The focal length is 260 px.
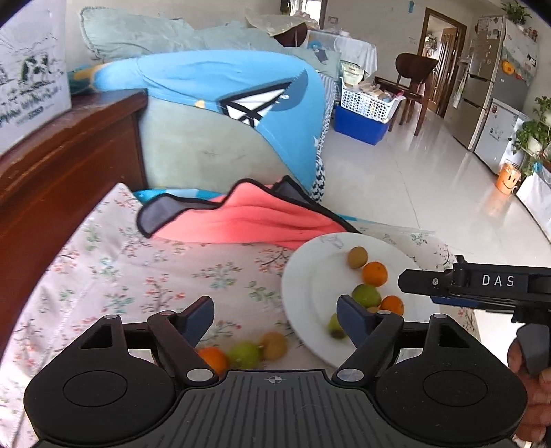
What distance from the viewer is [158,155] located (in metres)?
0.416

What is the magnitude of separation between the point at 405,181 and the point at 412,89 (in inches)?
60.34

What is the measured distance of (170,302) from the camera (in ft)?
0.859

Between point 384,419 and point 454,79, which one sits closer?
point 384,419

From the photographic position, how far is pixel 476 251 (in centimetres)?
91.8

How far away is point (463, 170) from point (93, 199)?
7.563 ft

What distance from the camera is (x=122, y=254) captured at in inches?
12.10

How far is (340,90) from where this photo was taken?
1.556m

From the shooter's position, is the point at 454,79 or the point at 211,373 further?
the point at 454,79

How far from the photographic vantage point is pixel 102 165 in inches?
12.15

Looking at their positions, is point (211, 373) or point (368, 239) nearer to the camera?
point (211, 373)

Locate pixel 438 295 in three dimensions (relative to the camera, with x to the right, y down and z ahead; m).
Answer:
(0.124, 0.044, 0.165)

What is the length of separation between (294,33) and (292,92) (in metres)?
1.774

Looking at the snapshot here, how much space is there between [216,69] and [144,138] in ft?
0.621

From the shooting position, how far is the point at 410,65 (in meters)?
1.837

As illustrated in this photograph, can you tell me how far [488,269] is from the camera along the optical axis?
0.115 metres

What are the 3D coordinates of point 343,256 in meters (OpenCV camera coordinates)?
(0.089, 0.025, 0.333)

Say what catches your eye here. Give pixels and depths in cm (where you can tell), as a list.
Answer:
- printed carton [31, 85]
- dark wooden cabinet [62, 165]: 22.7 cm
- kiwi [274, 344]: 22.0 cm
- blue blanket [220, 78]: 31.4 cm
- blue crate [358, 126]: 157.5 cm
- green fruit [245, 355]: 20.5 cm
